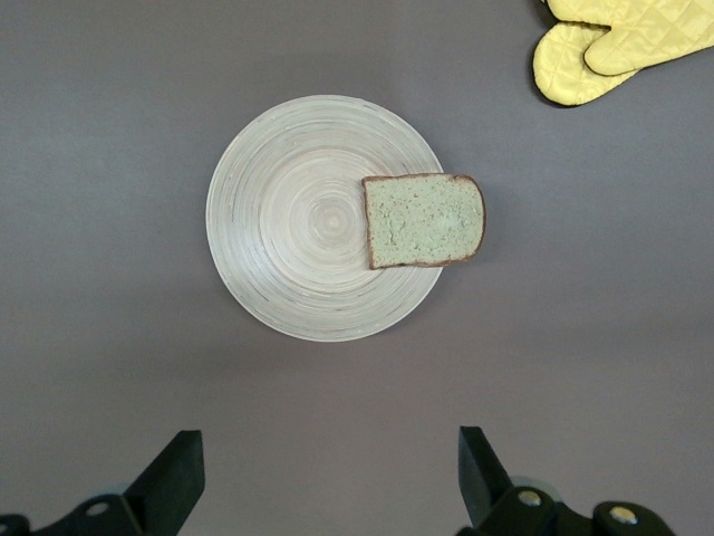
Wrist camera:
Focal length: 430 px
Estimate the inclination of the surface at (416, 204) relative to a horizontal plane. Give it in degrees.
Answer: 18 degrees
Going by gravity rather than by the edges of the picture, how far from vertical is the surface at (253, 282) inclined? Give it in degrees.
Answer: 76 degrees
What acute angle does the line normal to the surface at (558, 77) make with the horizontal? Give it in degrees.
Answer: 87 degrees
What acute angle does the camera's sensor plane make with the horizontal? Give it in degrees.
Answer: 8 degrees
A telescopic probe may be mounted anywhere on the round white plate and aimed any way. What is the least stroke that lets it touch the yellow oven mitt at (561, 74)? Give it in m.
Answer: 0.15 m
